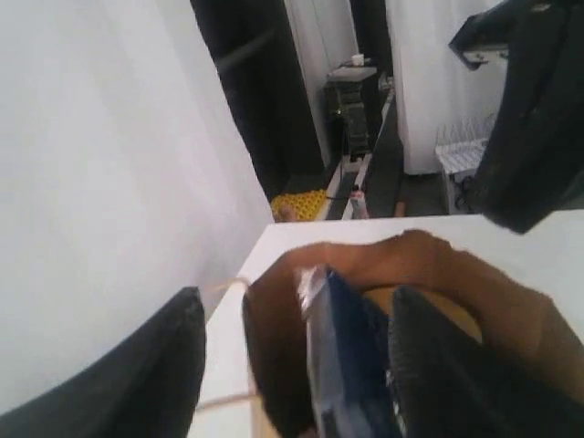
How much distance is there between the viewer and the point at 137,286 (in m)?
0.616

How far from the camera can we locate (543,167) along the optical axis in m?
0.162

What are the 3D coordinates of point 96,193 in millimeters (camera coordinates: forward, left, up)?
(569, 245, 6)

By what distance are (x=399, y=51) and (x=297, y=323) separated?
1.812 m

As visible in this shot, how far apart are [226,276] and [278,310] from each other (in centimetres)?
58.0

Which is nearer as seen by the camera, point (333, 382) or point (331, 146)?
point (333, 382)

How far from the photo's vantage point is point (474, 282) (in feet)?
0.872

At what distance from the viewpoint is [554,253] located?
1.868 feet

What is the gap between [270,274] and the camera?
259mm

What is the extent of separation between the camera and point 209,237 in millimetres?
779

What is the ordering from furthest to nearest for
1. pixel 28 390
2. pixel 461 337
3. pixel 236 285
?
pixel 236 285 > pixel 28 390 > pixel 461 337

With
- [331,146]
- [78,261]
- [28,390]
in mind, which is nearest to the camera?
[28,390]

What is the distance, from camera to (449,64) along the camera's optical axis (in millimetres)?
1829

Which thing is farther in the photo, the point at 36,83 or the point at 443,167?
the point at 443,167

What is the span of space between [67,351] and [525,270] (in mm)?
549

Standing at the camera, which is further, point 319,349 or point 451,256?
point 451,256

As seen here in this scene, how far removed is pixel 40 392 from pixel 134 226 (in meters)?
0.226

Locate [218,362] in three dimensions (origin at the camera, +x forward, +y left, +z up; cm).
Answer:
(58.8, 9.4, -21.3)

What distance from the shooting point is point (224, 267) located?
81.2cm

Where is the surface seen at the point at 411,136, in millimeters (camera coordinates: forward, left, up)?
(2016, -539, 279)

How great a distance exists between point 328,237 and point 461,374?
0.659m

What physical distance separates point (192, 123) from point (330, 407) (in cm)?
68.9

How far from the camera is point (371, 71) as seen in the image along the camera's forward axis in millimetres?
2297
